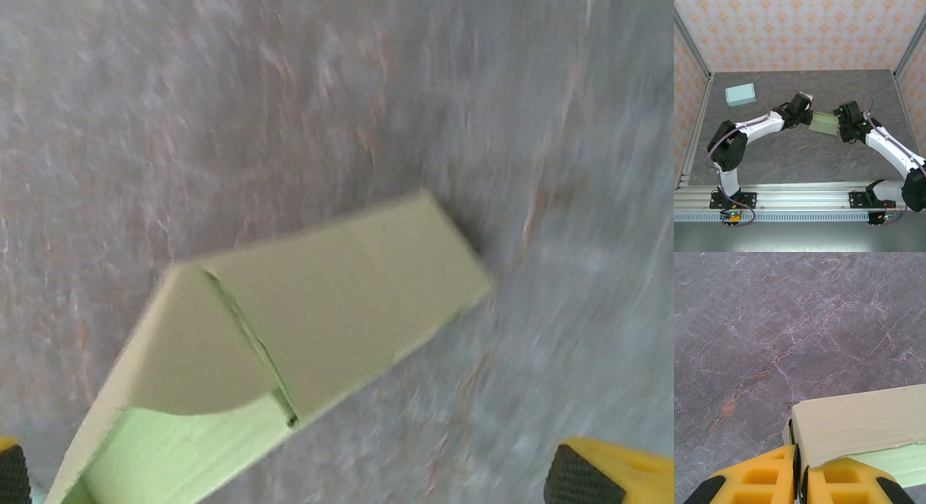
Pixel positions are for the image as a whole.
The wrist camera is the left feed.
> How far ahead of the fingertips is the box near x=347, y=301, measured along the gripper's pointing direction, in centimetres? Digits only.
4.8
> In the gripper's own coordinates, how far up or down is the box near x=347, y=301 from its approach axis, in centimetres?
0.5 up
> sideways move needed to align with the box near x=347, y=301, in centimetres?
1.5 to the right
